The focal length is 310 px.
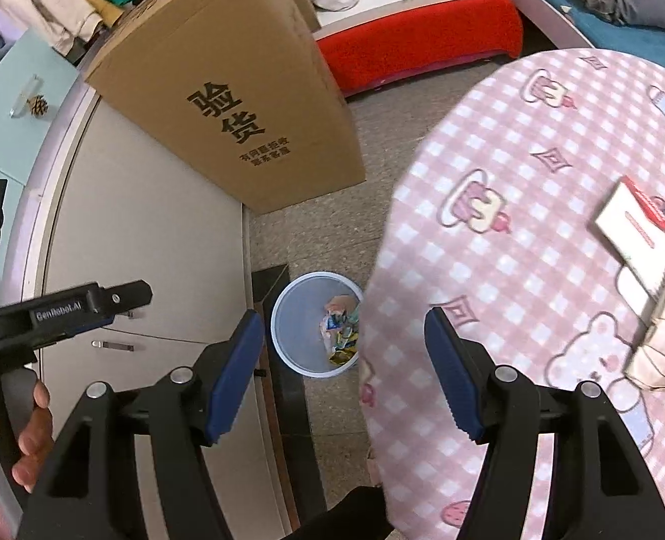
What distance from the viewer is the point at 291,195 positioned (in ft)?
3.468

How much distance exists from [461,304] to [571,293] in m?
0.081

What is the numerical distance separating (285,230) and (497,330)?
98.1 cm

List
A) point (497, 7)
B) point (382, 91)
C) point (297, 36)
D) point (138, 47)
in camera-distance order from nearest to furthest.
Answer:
point (138, 47) → point (297, 36) → point (497, 7) → point (382, 91)

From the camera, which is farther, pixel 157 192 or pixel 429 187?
pixel 157 192

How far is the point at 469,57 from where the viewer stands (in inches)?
34.98

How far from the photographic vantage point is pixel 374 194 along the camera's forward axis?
1.010 metres

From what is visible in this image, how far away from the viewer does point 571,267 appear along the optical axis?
16.7 centimetres

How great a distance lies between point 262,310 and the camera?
3.481ft

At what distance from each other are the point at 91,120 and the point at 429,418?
0.797m

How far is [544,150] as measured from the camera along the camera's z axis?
18.9cm

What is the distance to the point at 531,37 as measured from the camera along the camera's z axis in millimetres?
876

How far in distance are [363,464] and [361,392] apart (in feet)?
2.613

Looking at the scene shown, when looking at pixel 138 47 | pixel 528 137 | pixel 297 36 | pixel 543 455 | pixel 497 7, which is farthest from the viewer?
pixel 497 7

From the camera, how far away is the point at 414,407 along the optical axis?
7.34 inches

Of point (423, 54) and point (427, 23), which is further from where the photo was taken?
point (423, 54)

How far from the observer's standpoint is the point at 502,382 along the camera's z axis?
0.233ft

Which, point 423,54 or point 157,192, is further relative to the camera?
point 423,54

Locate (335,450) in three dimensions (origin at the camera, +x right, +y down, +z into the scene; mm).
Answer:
(4, 567, 853)

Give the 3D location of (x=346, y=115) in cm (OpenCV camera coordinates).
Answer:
(4.4, -50.1, 92.5)

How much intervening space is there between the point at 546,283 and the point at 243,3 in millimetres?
606

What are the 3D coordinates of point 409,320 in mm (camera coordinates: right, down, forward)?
(51, 34, 202)

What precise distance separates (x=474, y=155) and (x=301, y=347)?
2.254ft
